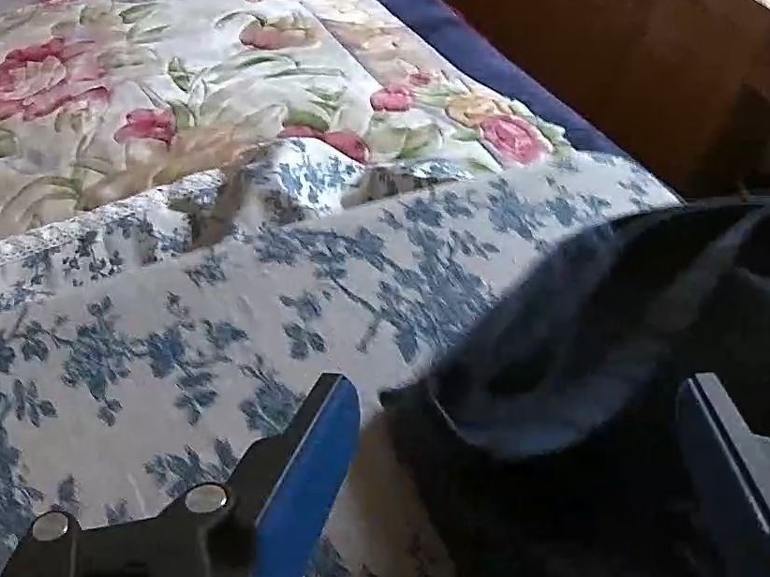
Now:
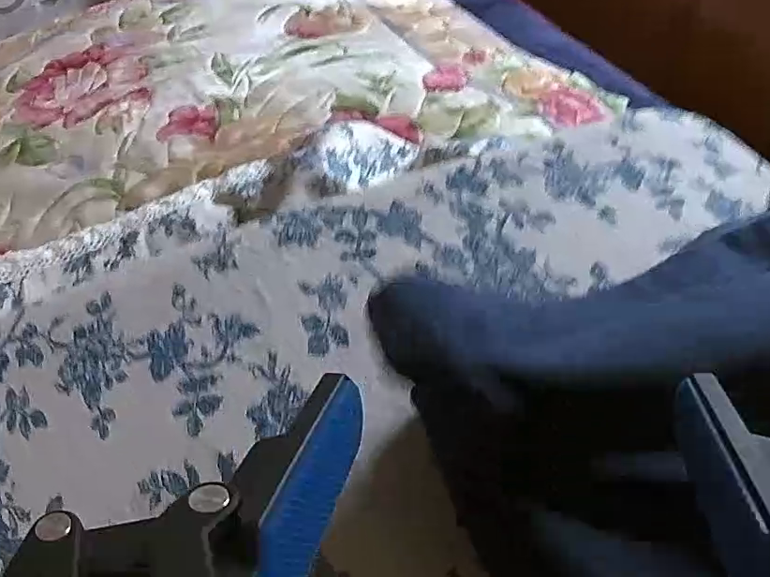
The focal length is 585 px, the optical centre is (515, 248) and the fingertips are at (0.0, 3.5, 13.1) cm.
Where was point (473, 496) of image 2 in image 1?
[444, 482]
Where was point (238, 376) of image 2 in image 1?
[230, 374]
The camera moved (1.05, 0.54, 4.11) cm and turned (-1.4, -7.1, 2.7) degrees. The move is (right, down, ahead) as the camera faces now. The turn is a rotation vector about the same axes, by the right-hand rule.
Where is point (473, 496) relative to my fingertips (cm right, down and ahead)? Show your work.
In image 1: (444, 482)
Lens distortion: too large to triangulate
Depth by eye ≈ 15.7 cm
Right of the camera ≈ -1.2 cm
Down from the camera ≈ 7.1 cm
From the fingertips = (right, down, depth) − fingertips = (-1.2, 7.1, 15.7) − (0.0, 3.5, 13.1) = (-1.2, 3.6, 2.6) cm
Between the fingers? no
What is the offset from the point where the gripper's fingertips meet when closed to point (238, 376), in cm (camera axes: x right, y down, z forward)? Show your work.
In image 1: (230, 374)
Lens distortion: significant, but it mostly cancels in the depth
Corrected for the turn = (230, 374) rotated by (1.4, 7.1, -2.7) degrees = (322, 364)
Disparity in x = 322 − 238 = 84 px
Pixels from centre = 322 − 515 = -193 px
Depth = (focal length × move right − pixels from centre × move ahead) ÷ disparity = (585 × 1.05 − (-193) × 4.11) ÷ 84 = (614.25 − (-793.23)) ÷ 84 = 1407.48 ÷ 84 = 16.8 cm
Right of the camera ≈ -8.8 cm
Down from the camera ≈ 4.1 cm
From the fingertips = (right, down, depth) − fingertips = (-8.8, 4.1, 16.8) − (0.0, 3.5, 13.1) = (-8.8, 0.6, 3.7) cm
Between the fingers? no
